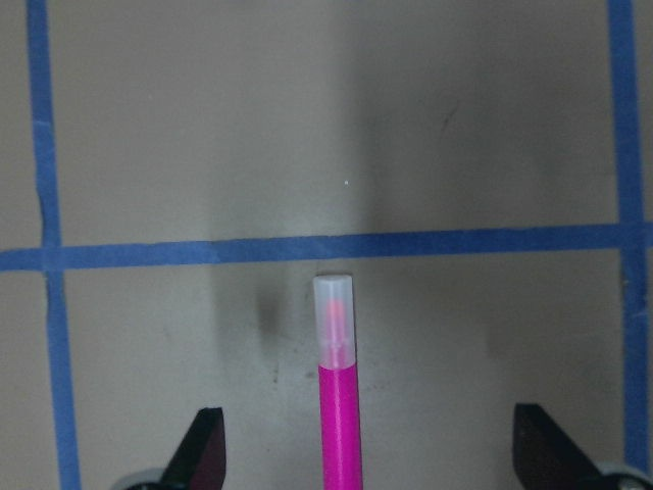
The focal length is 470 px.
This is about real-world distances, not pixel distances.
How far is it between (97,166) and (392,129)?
0.408 ft

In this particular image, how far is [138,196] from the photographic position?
0.20m

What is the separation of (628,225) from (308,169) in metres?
0.13

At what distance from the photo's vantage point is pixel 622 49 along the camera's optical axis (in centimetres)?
18.2

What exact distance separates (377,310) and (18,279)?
15.6 centimetres

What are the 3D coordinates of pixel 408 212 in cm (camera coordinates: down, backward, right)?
(-1.4, -19.3, 3.2)

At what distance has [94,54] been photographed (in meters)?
0.20

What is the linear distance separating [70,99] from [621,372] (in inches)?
9.99

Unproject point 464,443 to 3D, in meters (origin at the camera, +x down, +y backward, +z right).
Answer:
(0.082, -0.198, 0.057)

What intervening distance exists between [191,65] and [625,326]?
0.21m

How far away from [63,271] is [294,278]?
3.95 inches

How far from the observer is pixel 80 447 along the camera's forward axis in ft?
0.69

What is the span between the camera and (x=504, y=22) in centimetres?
18.5

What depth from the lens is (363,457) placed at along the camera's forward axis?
7.95 inches

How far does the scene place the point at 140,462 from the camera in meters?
0.21

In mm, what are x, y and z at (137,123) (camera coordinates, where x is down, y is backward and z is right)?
(-52, -197, -80)

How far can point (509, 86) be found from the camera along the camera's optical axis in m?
0.19

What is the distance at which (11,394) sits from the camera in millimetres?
210
